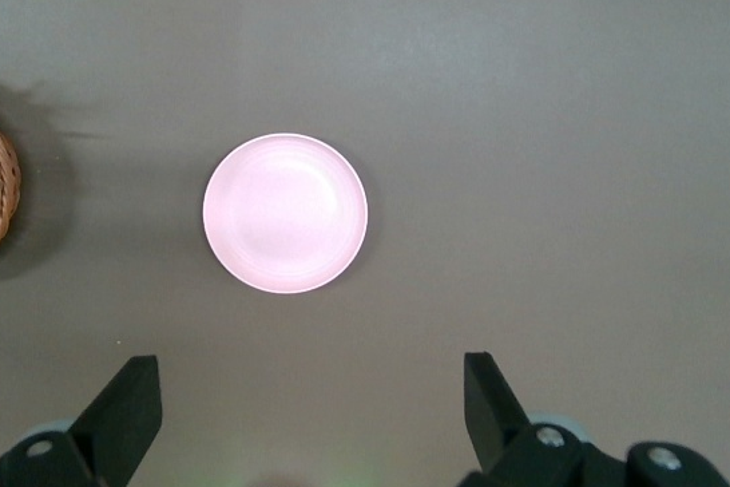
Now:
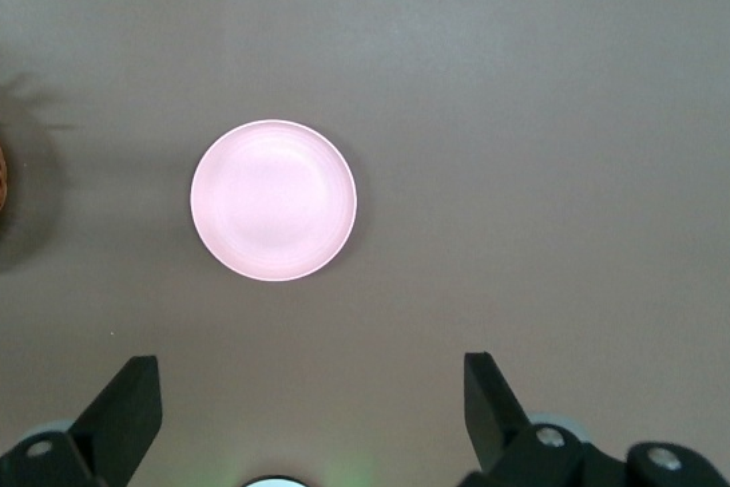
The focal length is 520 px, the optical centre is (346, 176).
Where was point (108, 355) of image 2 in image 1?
[114, 363]
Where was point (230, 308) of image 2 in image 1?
[238, 319]
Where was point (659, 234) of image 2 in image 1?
[665, 256]
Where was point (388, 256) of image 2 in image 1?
[396, 270]
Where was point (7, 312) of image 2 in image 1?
[14, 318]
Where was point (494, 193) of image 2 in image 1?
[502, 211]
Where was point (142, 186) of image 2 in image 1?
[154, 195]
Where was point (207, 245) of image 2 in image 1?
[218, 256]
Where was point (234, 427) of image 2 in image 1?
[238, 439]
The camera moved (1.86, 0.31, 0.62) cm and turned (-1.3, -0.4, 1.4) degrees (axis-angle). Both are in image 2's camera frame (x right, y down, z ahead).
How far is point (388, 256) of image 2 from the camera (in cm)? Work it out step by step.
Same point in image 1: (396, 270)
Lens distortion: small
Without the rotation = (396, 270) rotated by (1.3, 0.4, -1.4) degrees = (402, 257)
Shift in x = 402 - 388 = 14 px
Pixels from centre = 402 - 346 = 56 px
Depth = (focal length × move right - pixels from centre × move ahead) / shift = (520 × 1.86 - 56 × 0.62) / 14 = (967.2 - 34.72) / 14 = 932.48 / 14 = 66.6 cm
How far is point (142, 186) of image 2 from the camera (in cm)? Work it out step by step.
Same point in image 1: (154, 195)
Lens distortion: small
Without the rotation = (154, 195) rotated by (1.3, 0.4, -1.4) degrees = (159, 188)
Shift in x = 159 - 142 = 17 px
Pixels from centre = 159 - 346 = -187 px
Depth = (focal length × move right - pixels from centre × move ahead) / shift = (520 × 1.86 - (-187) × 0.62) / 17 = (967.2 - (-115.94)) / 17 = 1083.14 / 17 = 63.7 cm
